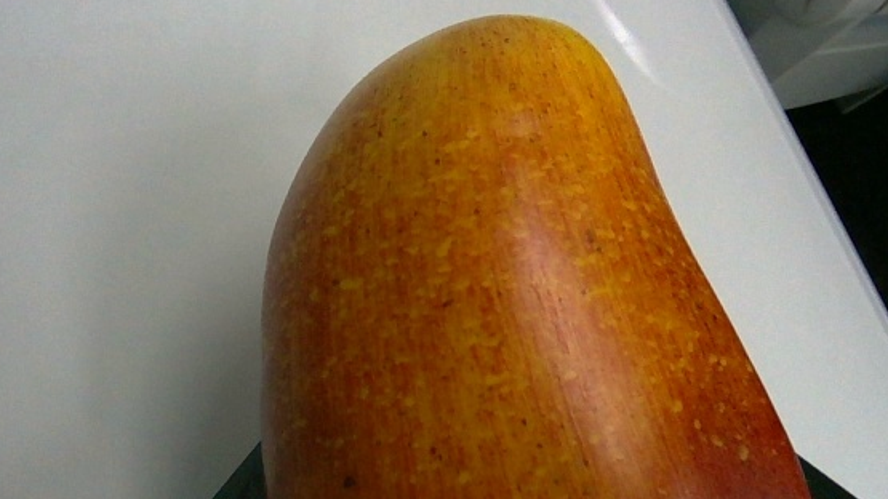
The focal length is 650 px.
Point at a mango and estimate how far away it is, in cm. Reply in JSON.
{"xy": [516, 351], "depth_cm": 5.9}
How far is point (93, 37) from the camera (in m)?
0.129
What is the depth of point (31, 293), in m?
0.110
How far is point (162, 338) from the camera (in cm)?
11.5
